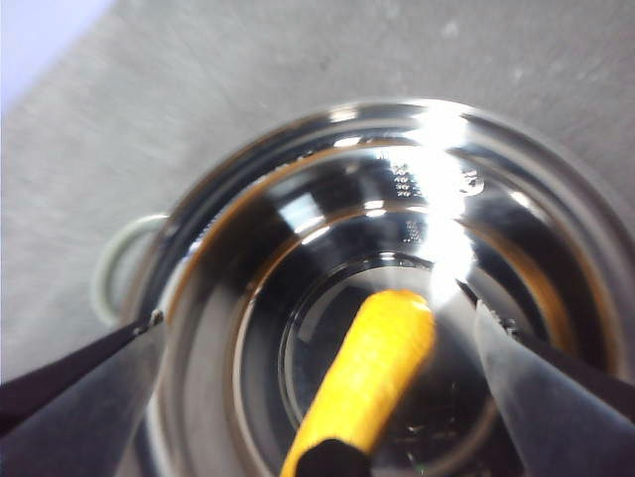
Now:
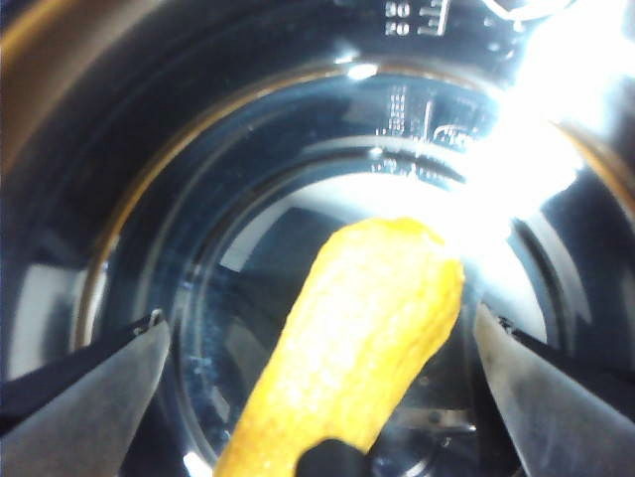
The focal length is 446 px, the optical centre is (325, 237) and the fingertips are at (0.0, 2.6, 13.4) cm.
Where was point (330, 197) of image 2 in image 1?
[367, 280]
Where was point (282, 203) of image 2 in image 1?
[342, 283]
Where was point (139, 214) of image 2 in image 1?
[271, 278]
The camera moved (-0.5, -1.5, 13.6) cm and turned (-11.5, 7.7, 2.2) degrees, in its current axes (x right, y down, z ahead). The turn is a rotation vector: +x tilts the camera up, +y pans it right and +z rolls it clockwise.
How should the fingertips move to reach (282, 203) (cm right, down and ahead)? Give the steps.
In image 1: (342, 283)
Lens distortion: small, but the point shifts too little to triangulate reliably
Estimated depth ≈ 16.3 cm
Right of the camera = (x - centre x) * depth / focal length = (282 - 325) * 16.3 / 446 = -1.6 cm
Down from the camera = (y - centre y) * depth / focal length = (203 - 237) * 16.3 / 446 = -1.2 cm
From the fingertips = (right, down, depth) - fingertips = (-1.6, -1.2, 16.3) - (0.0, 2.6, 13.4) = (-1.6, -3.8, 2.9) cm
If I closed now, would that point be between the fingertips? no
